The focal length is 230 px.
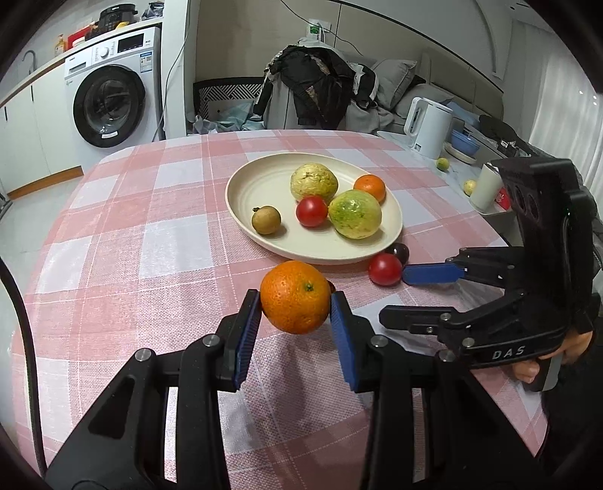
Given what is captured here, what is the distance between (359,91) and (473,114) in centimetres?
148.5

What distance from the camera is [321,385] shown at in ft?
0.44

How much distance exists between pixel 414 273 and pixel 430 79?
2451mm

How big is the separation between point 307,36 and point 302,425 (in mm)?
2049

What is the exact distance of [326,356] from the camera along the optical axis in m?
0.15

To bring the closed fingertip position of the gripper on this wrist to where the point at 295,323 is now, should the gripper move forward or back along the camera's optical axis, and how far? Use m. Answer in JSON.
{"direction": "back", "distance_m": 0.018}

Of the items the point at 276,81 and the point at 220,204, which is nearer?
the point at 220,204

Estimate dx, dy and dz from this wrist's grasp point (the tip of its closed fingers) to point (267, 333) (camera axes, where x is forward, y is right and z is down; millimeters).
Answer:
(30, -21, 37)

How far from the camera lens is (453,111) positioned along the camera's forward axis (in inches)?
56.36

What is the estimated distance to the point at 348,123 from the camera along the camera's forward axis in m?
1.09

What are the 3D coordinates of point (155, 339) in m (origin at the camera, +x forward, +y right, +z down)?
(0.140, -0.107, 0.078)

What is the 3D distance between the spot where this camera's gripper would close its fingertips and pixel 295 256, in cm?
6.6

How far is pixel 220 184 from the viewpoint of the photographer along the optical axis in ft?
0.97

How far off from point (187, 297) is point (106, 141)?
1397 mm

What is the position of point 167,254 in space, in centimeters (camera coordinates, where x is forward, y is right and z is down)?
(20.1, -12.5, 1.7)

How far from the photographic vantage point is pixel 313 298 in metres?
0.11

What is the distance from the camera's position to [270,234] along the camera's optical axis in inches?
9.05

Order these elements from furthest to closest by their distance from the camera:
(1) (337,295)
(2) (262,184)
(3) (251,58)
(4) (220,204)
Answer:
(3) (251,58) > (2) (262,184) > (4) (220,204) > (1) (337,295)

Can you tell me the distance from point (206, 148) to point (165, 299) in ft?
1.00

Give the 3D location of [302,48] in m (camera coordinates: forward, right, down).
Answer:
(0.899, 0.031, -0.962)

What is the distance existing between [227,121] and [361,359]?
1.66 m

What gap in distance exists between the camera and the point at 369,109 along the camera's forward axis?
1086mm

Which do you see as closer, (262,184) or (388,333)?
(388,333)

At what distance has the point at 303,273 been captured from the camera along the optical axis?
4.76 inches

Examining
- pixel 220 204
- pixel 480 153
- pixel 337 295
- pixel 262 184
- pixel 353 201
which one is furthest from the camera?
pixel 480 153

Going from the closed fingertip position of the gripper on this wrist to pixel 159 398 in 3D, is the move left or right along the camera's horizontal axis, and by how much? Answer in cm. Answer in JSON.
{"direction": "left", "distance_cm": 4.6}
